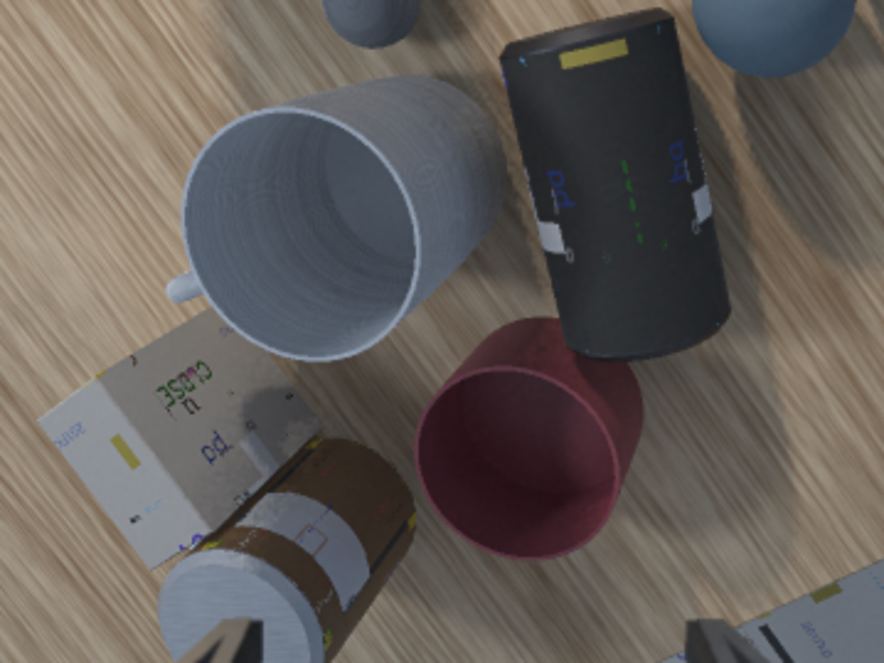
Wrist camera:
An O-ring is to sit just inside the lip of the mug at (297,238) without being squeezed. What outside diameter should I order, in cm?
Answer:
About 9 centimeters.
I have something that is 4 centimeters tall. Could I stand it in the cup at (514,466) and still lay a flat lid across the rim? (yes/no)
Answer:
Yes.
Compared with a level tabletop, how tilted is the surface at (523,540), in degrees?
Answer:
About 90 deg.
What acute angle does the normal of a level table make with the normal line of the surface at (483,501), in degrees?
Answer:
About 90 deg.
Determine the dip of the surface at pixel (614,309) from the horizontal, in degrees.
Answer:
About 6 deg.
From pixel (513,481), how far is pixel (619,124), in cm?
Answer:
About 19 centimeters.
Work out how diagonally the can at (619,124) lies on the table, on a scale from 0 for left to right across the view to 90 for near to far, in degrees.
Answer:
About 75 deg.
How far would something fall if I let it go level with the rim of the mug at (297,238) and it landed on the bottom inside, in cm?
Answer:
About 11 centimeters.
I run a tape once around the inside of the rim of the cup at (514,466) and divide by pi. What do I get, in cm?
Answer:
About 8 centimeters.
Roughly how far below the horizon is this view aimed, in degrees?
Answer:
About 62 deg.
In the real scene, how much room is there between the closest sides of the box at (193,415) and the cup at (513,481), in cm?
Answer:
About 7 centimeters.
